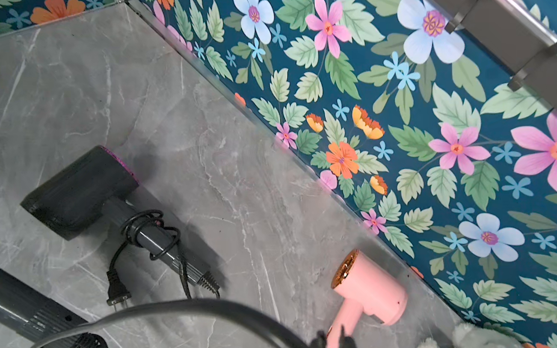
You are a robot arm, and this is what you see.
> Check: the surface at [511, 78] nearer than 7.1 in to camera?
no
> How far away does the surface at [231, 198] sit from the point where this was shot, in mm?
535 mm
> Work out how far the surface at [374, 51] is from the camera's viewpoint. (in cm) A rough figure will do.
36 cm
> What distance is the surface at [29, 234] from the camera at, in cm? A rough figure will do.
46 cm
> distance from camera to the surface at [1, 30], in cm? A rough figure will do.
63 cm
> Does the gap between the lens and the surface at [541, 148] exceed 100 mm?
yes
